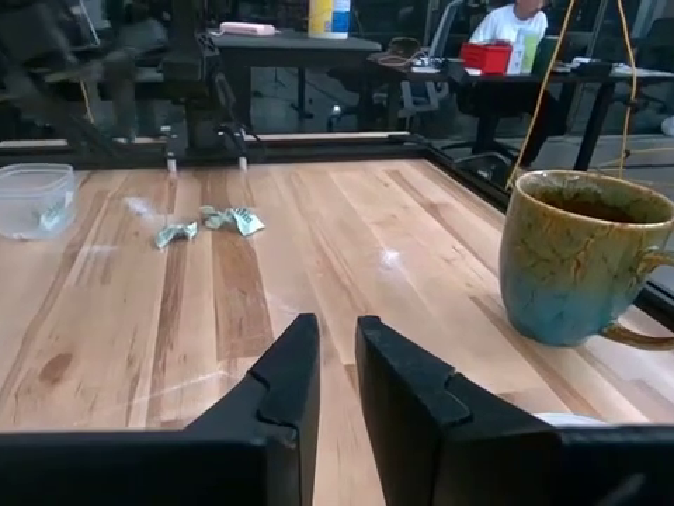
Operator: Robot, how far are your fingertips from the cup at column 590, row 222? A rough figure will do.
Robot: 10 inches
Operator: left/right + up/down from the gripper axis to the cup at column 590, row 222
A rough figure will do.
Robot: right: 7 inches and down: 1 inch
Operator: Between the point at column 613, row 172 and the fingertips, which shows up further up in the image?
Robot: the point at column 613, row 172
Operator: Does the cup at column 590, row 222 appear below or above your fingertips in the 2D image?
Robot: above
